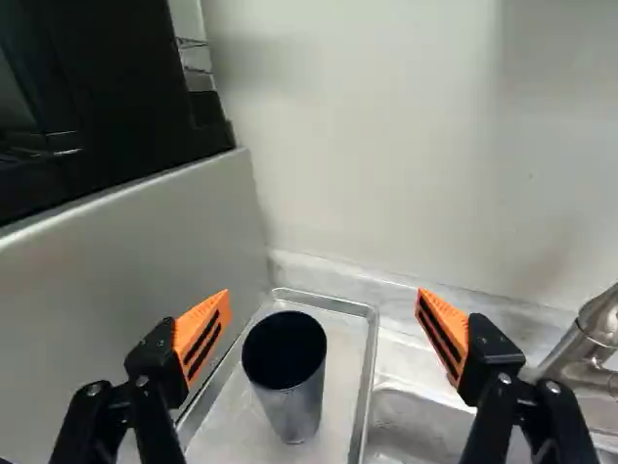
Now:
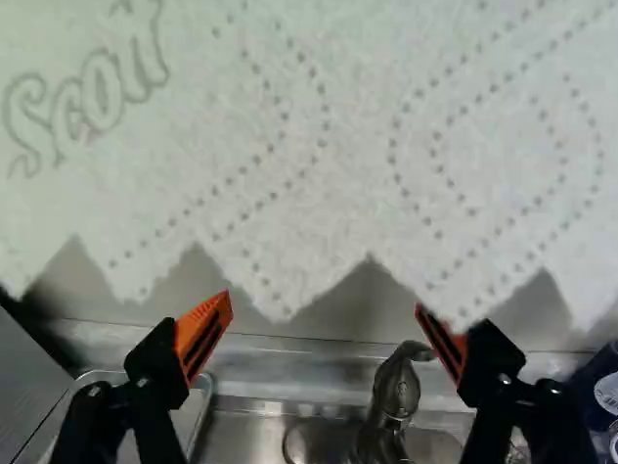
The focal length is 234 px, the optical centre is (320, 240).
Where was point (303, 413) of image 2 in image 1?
hidden
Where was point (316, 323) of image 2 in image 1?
[488, 274]
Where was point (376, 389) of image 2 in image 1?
[586, 319]
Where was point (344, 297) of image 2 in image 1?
[532, 249]
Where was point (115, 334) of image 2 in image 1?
[304, 262]
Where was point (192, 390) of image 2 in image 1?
[355, 317]
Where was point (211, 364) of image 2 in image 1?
[378, 298]
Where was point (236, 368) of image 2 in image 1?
[399, 305]
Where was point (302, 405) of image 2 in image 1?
hidden
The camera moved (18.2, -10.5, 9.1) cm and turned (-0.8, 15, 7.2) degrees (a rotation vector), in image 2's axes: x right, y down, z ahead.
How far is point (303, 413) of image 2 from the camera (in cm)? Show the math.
Match in image 1: hidden, so can't triangulate
Depth by eye ≈ 36.9 cm
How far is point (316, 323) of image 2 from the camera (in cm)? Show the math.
Match in image 1: (488, 274)
Lens distortion: small
Without the rotation = (488, 274) rotated by (0.8, -15, -7.2) degrees = (410, 251)
Parallax in x = 410 − 316 = 94 px
Pixels from centre = 410 − 320 = 90 px
Depth = (focal length × move right − pixels from centre × move ahead) ÷ parallax = (234 × 18.2 − 90 × 9.1) ÷ 94 = (4258.8 − 819) ÷ 94 = 3439.8 ÷ 94 = 36.6 cm
